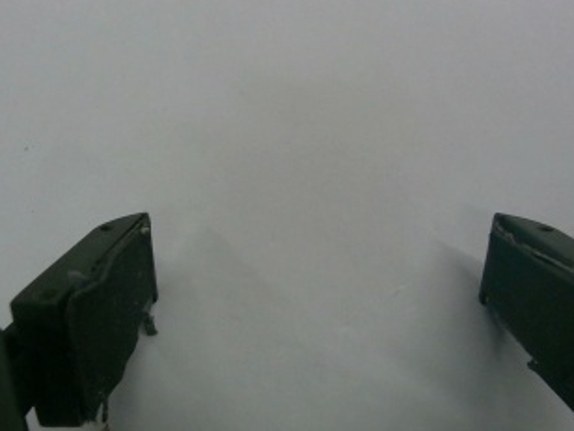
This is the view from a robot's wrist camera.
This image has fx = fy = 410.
Q: point (205, 213) vs point (543, 71), which is further away
A: point (543, 71)
B: point (205, 213)
A: A
Q: how far point (543, 71) from the bare worktop at (291, 109)
A: 10.5 cm
B: 15.3 cm
C: 32.1 cm
D: 22.1 cm
A: A
Q: How far does the bare worktop at (291, 109) lie from the point of view of this shot?
A: 21.1 cm
B: 14.8 cm
A: B
Q: Would point (496, 43) be more than 8 cm from the camera in this shot?
A: Yes
B: No
A: A
Q: Straight-line distance, point (205, 213) to point (554, 86)?
A: 14.5 cm
B: 23.8 cm
A: A
